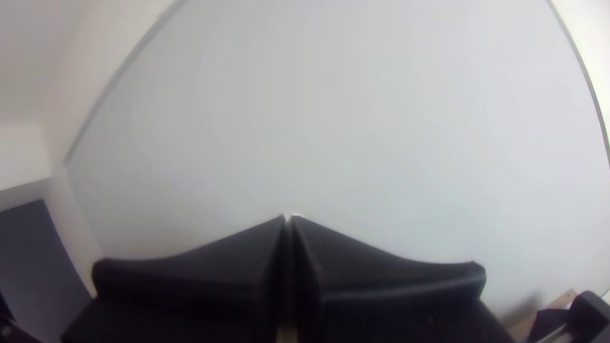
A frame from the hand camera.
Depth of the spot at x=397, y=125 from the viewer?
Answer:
56.6 cm
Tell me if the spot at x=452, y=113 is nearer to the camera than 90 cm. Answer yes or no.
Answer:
Yes
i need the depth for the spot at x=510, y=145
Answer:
50.2 cm
